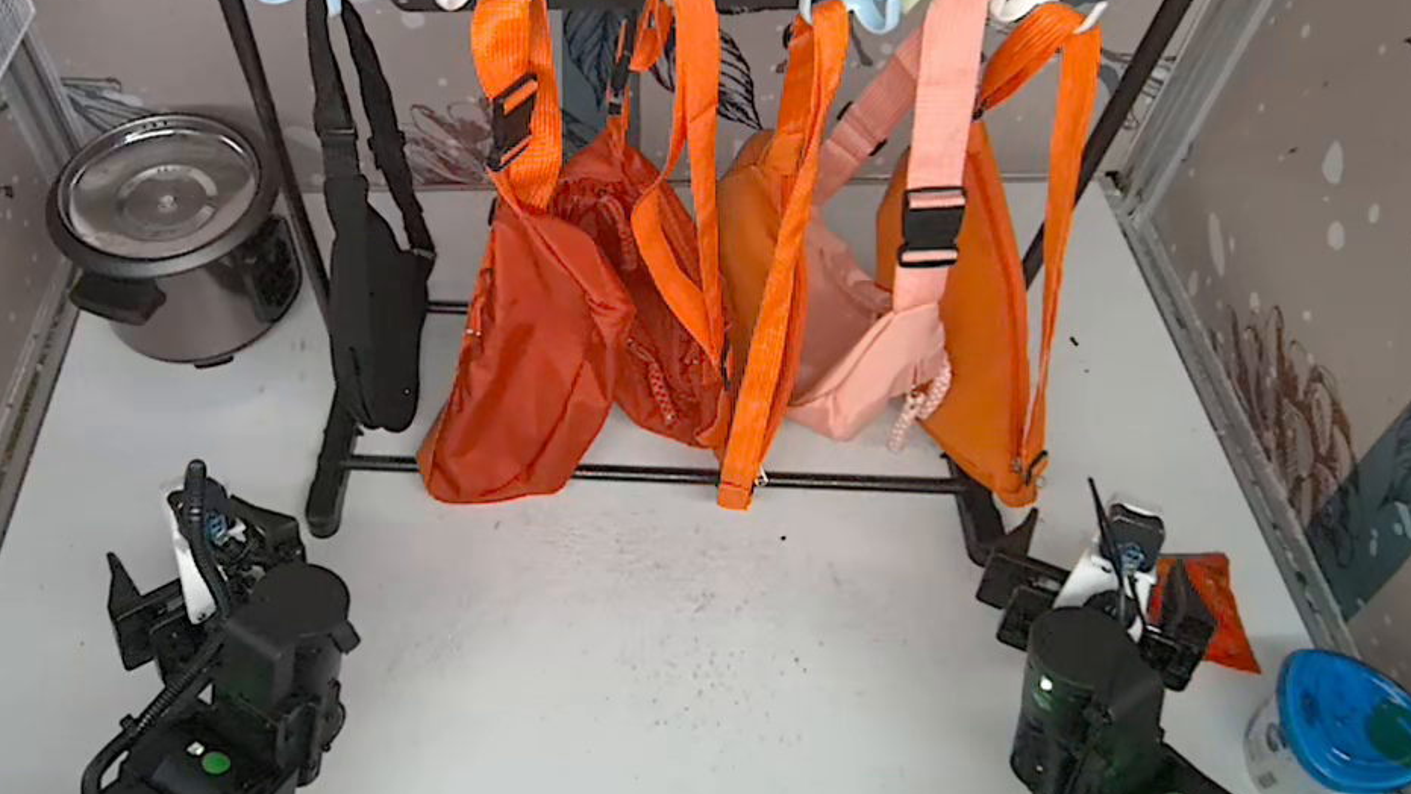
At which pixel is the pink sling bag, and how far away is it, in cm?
(876, 367), 85.9 cm
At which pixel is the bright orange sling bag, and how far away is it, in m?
(991, 396), 0.899 m
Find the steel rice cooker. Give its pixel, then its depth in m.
(181, 205), 1.022 m
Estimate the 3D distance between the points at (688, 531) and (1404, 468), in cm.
56.3
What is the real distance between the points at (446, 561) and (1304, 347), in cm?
78.5
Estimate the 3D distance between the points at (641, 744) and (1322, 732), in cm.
47.3
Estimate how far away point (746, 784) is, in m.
0.83
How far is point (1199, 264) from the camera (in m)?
1.16
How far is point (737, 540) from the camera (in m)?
0.95
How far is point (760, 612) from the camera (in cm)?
91.8
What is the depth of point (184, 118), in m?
1.05
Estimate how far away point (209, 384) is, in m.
1.07
